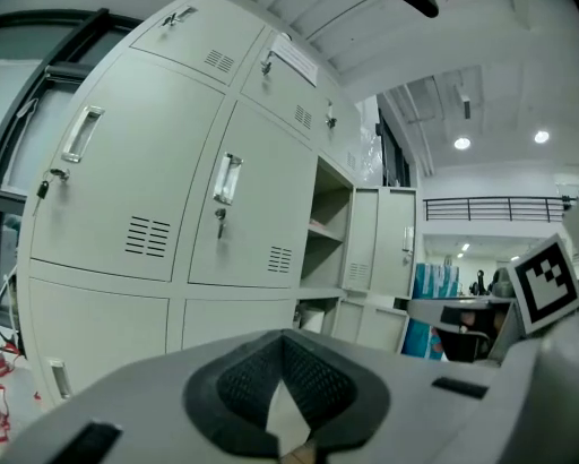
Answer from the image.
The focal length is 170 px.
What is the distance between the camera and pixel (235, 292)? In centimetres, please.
In camera coordinates, pixel (235, 292) has a depth of 33.7 centimetres.
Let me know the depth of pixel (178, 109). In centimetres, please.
In camera coordinates, pixel (178, 109) has a depth of 26.1 centimetres.
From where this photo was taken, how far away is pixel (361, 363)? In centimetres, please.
The z-distance from the camera to pixel (361, 363) is 6.3 centimetres.
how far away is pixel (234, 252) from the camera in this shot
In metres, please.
Pixel (234, 252) lies at roughly 0.340 metres from the camera.
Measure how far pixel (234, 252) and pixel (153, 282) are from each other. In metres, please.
The direct distance between pixel (234, 252) and pixel (153, 282) works out to 0.165 metres.
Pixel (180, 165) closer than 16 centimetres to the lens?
Nope.
